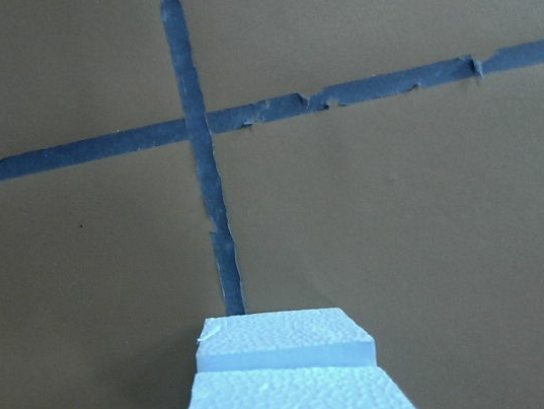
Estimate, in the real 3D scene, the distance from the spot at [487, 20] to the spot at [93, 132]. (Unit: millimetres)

Roughly 183 mm

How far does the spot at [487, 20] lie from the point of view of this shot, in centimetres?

Roughly 21 cm

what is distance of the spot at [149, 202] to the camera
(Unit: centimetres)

Roughly 21 cm

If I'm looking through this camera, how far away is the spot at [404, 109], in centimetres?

Roughly 21 cm

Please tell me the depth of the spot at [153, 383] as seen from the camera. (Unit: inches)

Roughly 8 in

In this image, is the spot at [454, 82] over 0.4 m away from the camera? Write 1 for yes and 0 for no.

0

